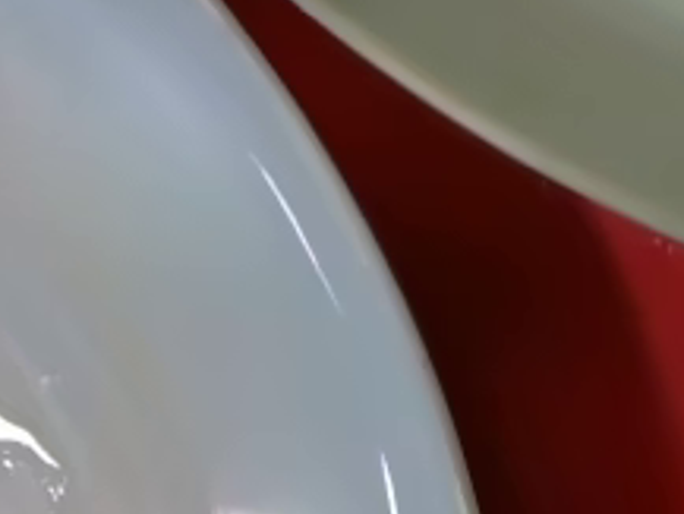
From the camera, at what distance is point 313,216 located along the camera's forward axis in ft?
0.292

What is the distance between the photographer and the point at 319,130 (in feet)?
0.299

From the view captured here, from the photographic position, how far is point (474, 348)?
91mm

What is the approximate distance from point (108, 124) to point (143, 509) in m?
0.039

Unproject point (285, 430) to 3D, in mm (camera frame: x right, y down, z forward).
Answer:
(-5, 16, 97)

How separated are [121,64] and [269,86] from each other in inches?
0.59

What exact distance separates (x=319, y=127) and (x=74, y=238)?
27 mm

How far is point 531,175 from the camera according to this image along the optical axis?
0.085 m

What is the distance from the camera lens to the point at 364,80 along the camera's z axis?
89mm

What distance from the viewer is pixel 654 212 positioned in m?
0.065

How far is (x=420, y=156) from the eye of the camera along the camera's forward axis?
0.089 metres

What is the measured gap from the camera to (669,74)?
7.4 cm

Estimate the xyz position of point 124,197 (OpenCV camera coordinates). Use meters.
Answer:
(-0.019, -0.005, 0.097)

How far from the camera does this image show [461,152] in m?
0.087

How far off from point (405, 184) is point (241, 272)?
0.017m

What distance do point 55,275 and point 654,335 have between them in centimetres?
5.7

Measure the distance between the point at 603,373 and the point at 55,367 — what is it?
5.4 cm

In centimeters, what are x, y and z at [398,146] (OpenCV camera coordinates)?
(0.5, -1.0, 8.9)
